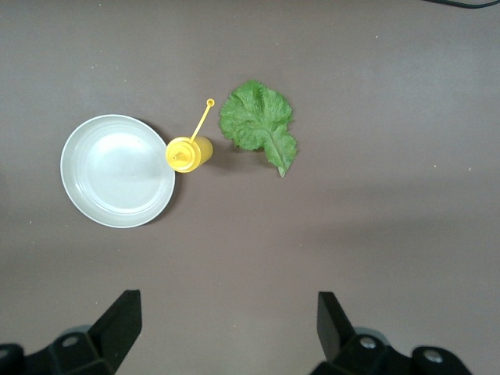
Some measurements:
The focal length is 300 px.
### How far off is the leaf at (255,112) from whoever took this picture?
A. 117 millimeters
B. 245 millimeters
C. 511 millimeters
C

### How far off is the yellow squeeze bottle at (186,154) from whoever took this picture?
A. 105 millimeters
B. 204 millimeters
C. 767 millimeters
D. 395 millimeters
D

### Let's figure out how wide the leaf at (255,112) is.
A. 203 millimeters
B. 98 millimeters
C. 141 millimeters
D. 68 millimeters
C

